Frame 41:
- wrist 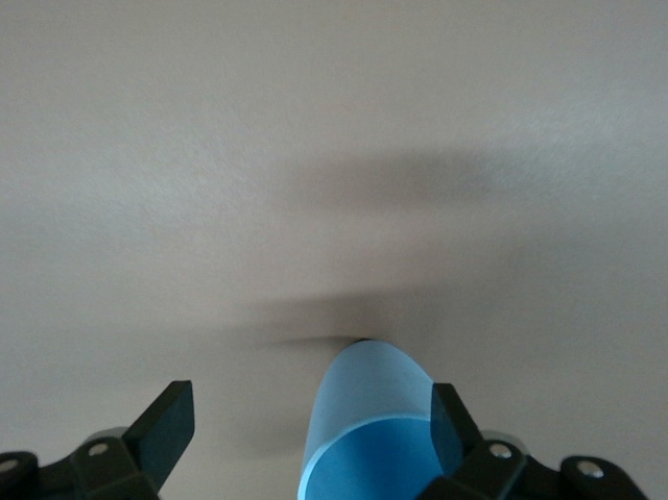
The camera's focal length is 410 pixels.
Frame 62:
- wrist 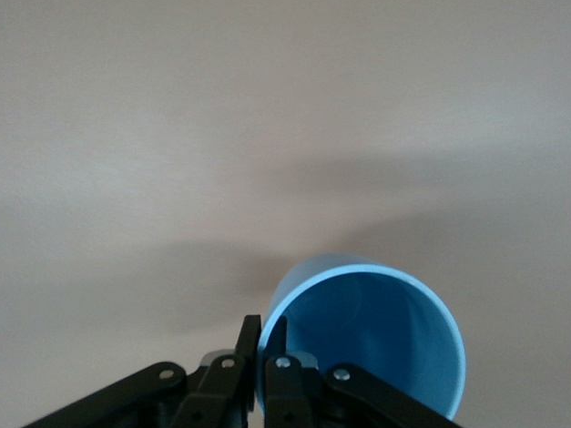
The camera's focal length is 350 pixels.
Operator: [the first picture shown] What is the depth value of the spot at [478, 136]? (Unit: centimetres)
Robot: Approximately 22.9 cm
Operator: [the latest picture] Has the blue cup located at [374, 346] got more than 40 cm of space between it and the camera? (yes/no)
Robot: No
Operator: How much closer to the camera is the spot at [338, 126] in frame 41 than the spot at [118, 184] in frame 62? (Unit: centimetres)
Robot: 5.2 cm
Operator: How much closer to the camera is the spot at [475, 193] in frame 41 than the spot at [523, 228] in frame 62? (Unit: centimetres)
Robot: 6.8 cm
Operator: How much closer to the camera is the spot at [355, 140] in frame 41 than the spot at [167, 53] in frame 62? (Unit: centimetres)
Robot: 4.0 cm
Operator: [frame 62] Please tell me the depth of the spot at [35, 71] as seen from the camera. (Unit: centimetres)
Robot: Approximately 26.3 cm
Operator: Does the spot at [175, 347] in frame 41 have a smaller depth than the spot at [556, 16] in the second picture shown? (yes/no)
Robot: Yes
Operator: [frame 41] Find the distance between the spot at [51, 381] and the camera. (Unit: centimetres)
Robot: Approximately 24.4 cm
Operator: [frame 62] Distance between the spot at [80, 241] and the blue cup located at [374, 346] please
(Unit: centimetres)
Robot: Approximately 23.5 cm
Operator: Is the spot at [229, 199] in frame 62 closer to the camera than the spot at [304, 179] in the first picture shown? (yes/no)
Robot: No
